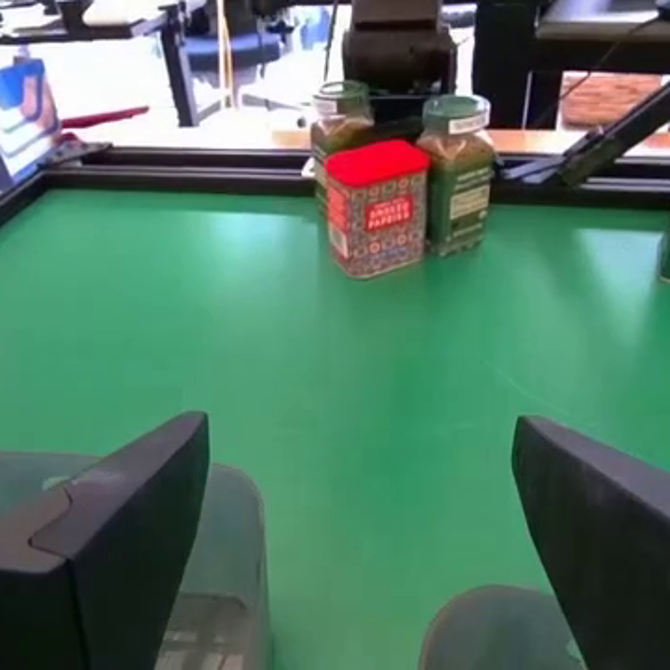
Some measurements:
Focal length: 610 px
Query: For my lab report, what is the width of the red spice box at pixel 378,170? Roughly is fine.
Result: approximately 7 cm
